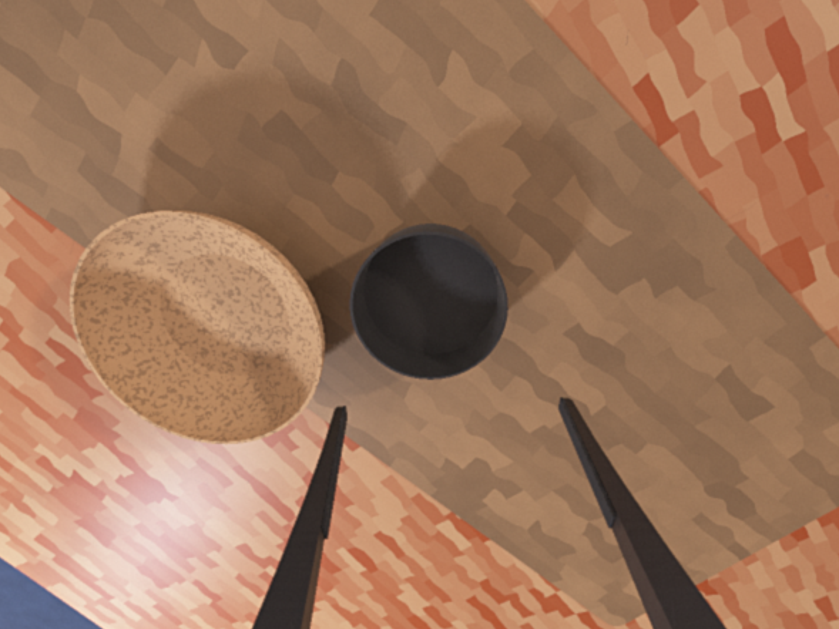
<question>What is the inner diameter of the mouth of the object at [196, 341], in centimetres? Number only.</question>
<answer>11.6</answer>
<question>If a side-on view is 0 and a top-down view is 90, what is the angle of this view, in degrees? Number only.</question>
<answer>68</answer>
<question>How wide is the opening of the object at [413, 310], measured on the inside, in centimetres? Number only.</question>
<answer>6.9</answer>
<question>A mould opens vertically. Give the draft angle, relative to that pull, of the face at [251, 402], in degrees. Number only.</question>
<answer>52</answer>
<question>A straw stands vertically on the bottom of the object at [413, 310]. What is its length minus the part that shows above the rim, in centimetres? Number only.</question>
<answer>2.3</answer>
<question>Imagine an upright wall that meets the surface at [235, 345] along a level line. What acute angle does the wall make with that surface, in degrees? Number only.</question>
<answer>90</answer>
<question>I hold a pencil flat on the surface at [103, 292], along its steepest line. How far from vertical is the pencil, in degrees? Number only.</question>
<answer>34</answer>
